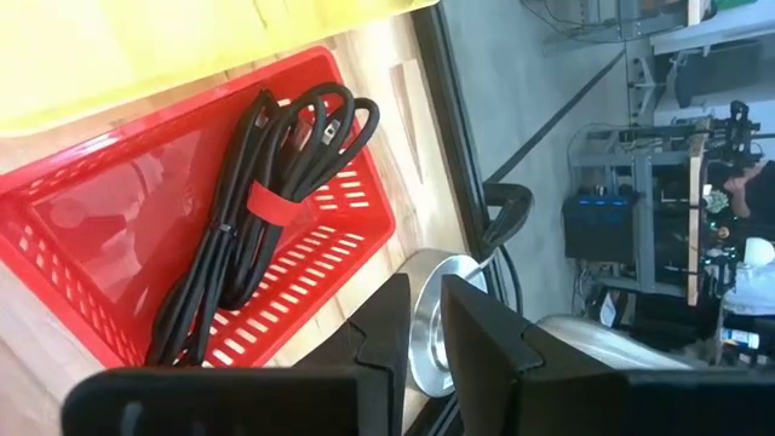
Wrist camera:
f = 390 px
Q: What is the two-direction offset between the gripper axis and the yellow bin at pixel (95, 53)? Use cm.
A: 14.1 centimetres to the left, 6.4 centimetres up
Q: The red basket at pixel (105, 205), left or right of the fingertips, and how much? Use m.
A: 0.139 metres to the left
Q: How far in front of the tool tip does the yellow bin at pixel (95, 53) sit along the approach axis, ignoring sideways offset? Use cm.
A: 9.1 centimetres
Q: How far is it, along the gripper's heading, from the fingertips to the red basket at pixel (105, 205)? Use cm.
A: 7.1 centimetres
